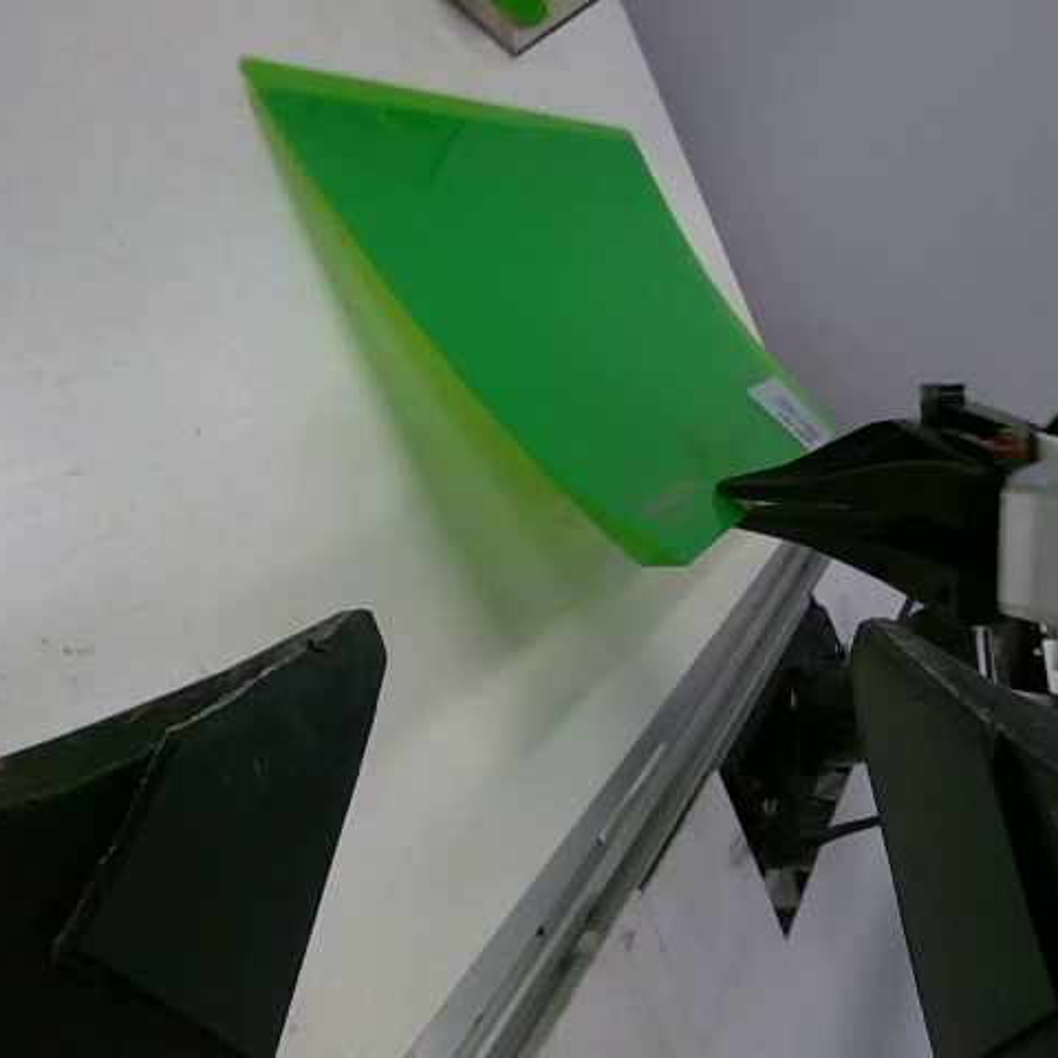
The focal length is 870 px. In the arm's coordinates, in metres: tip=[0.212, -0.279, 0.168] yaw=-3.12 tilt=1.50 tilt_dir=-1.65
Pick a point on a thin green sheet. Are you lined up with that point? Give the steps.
Thin green sheet: pixel (523, 236)
Where the gripper would land if lowered vertically: (143, 774)
Offset right in the picture ≈ 0.080 m
Offset up in the picture ≈ 0.270 m
Picture right, in the arm's axes = (cos(yaw), sin(yaw)) = (cos(-3.12), sin(-3.12)) = (-1.000, -0.022)
Picture up, in the arm's axes = (-sin(yaw), cos(yaw)) = (0.022, -1.000)
Move = offset right * picture right + offset up * picture up = 0.080 * (-1.000, -0.022) + 0.270 * (0.022, -1.000) = (-0.074, -0.272) m
Goal = tip + move = (0.212, -0.279) + (-0.074, -0.272) = (0.138, -0.551) m
Length of the move = sqrt((-0.074)^2 + (-0.272)^2) = 0.282 m
Lined up (within 0.02 m)? 0.282 >= 0.02, so no
